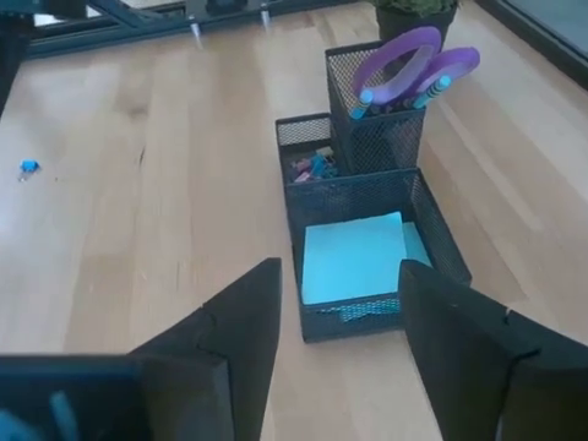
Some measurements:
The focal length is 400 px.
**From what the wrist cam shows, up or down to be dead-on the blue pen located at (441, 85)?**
up

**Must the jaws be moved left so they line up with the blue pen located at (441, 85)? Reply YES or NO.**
NO

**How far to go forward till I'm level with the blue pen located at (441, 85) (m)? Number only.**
0.128

